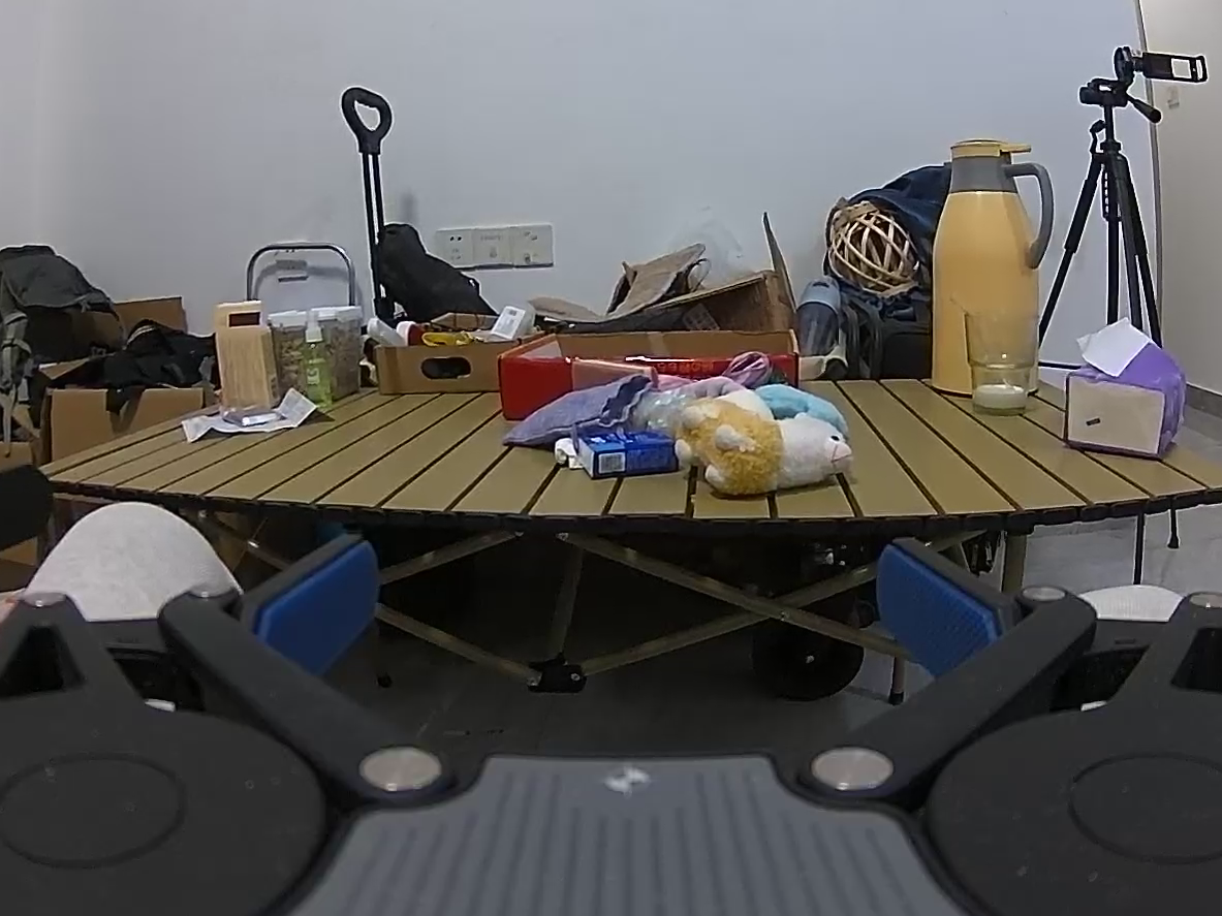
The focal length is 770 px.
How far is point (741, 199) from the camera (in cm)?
158.3
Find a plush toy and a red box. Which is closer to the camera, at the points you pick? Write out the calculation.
Plush toy: at (728, 436), depth ≈ 56.0 cm
Red box: at (538, 370), depth ≈ 84.8 cm
Comparison: 56.0 < 84.8
Answer: plush toy
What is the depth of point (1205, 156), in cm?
225.1
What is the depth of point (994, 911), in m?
0.037
